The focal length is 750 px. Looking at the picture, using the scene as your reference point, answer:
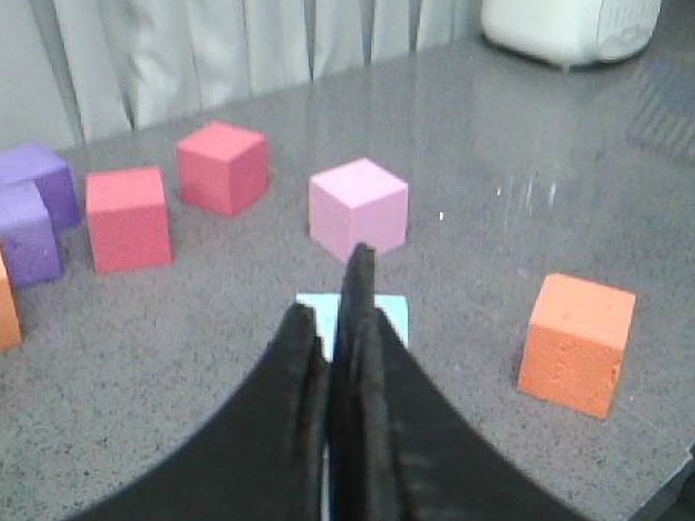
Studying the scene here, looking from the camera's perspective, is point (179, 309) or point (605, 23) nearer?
point (179, 309)

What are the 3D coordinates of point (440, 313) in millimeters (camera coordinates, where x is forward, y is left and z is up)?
(587, -72, -41)

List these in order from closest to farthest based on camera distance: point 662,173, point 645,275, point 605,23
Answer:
point 645,275
point 662,173
point 605,23

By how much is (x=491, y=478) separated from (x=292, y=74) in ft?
3.049

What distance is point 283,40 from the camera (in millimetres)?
931

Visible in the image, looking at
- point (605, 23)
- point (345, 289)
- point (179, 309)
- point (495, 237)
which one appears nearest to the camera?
point (345, 289)

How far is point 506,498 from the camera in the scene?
0.072 metres

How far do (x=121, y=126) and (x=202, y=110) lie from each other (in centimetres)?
10.1

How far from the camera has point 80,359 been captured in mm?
539

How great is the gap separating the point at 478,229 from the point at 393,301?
0.953 ft

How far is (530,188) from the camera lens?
2.472ft

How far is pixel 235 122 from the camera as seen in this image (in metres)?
0.865

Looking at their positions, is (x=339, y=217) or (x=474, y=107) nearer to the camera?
(x=339, y=217)

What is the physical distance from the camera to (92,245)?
0.601 meters

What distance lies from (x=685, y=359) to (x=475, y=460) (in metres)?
0.529

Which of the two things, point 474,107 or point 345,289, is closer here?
point 345,289

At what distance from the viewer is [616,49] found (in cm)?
102.0

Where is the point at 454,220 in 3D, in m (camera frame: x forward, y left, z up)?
(0.699, -0.100, 0.037)

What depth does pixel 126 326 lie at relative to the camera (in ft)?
1.866

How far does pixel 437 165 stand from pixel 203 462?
73.2cm

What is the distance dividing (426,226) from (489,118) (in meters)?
0.260

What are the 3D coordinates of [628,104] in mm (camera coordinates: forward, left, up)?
(931, -352, 195)

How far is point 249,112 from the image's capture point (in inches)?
35.01
